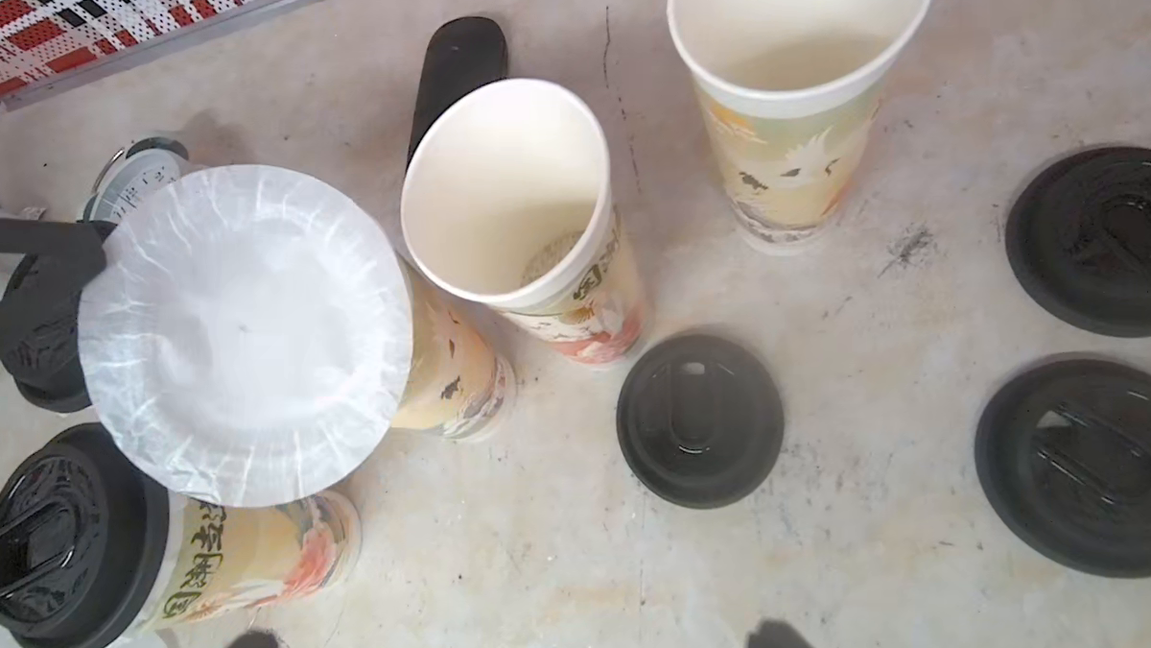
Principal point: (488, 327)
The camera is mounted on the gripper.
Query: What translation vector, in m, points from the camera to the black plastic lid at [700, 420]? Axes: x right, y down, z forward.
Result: [0.105, 0.052, 0.348]
